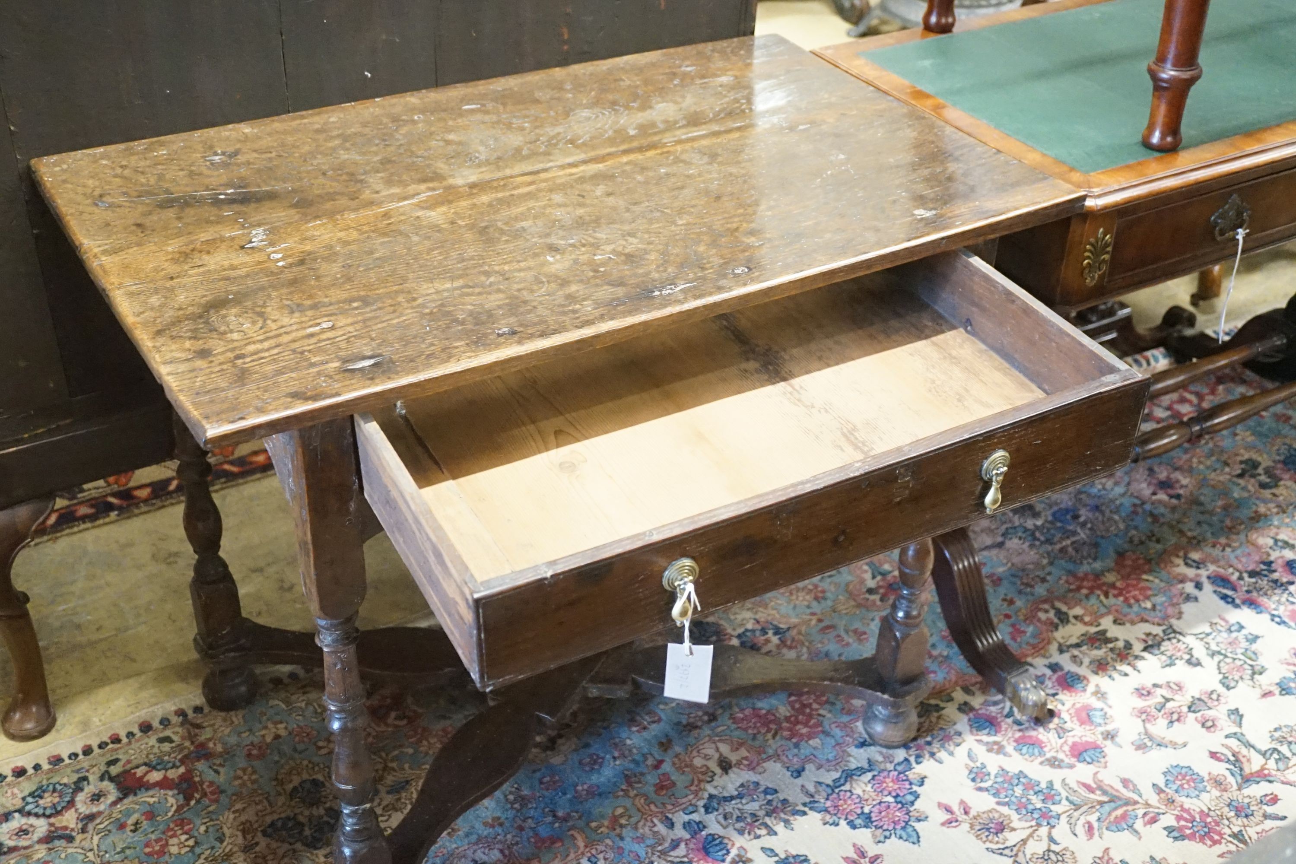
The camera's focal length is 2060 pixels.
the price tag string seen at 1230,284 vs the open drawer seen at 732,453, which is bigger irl the open drawer
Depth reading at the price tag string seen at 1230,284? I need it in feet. 7.5ft
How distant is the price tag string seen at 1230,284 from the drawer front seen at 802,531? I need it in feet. 2.6ft
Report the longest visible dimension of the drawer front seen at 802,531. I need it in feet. 2.0ft
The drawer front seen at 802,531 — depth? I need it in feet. 5.8ft
